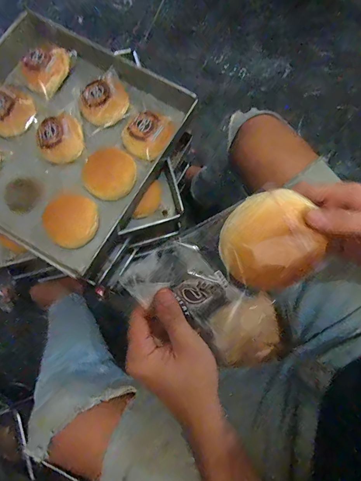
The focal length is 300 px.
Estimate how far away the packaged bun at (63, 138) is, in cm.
57.2
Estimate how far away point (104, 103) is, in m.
0.575
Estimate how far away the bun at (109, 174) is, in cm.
56.6
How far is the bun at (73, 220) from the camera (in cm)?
56.0
